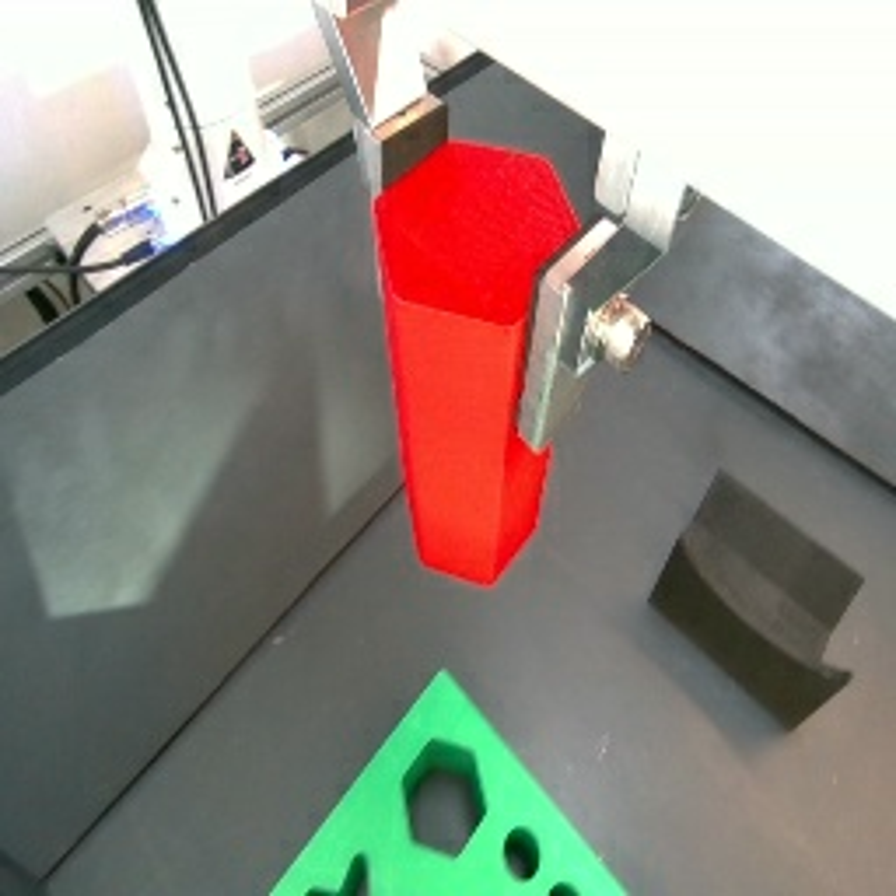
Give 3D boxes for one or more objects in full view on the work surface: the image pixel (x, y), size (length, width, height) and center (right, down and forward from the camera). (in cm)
- black curved block: [743, 582], [11.9, 11.1, 6.4], [24.2, 7.9, 42.7] cm

